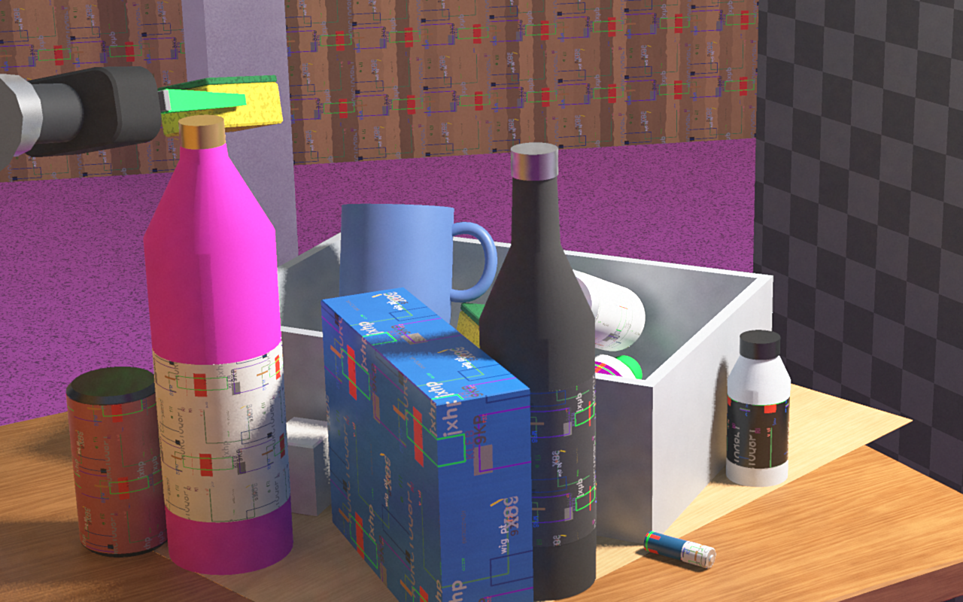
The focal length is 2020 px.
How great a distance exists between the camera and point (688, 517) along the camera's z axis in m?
1.47

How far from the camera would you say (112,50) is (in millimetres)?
4706

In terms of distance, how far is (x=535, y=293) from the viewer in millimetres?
1290

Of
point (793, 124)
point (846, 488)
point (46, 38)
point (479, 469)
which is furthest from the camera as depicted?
point (46, 38)

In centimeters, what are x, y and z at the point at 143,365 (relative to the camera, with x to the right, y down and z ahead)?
(-60.0, 11.4, 358.9)

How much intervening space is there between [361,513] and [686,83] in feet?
11.93

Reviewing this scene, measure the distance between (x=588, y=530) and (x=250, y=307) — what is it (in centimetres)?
27.0

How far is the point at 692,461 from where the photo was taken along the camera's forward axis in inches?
58.32

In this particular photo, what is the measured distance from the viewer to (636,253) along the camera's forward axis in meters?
4.14

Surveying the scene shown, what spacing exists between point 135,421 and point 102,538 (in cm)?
9.1

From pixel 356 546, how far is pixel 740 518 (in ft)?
0.91

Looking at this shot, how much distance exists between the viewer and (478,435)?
1.24 metres

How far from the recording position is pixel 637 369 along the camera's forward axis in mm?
1636

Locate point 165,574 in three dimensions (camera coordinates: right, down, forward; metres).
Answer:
(-0.218, 0.189, 1.400)

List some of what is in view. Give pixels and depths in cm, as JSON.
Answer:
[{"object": "can", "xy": [116, 461], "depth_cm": 139.8}, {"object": "bottle", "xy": [556, 370], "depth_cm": 129.7}]

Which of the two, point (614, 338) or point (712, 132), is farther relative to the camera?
point (712, 132)

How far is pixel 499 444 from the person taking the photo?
1.25 m

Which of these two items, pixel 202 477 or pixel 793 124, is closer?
pixel 202 477
